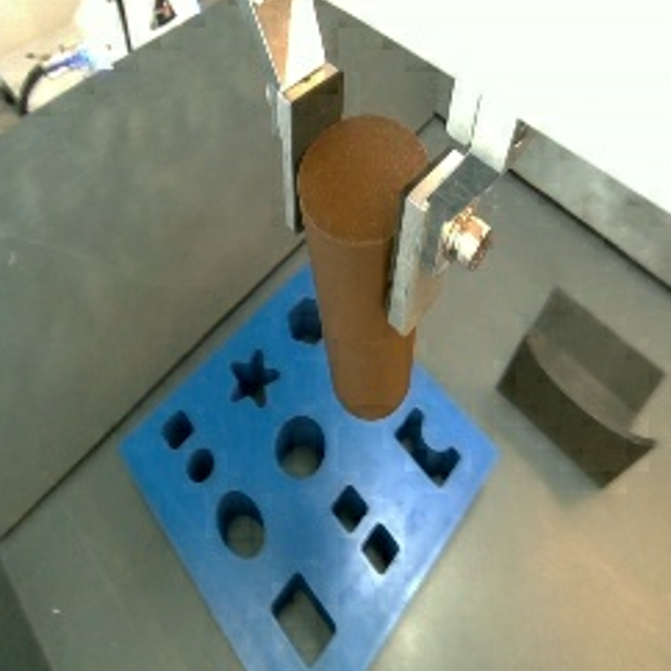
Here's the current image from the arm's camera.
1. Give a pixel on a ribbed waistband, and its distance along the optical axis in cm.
Can't see any ribbed waistband
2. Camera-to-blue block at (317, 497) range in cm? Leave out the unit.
34.9
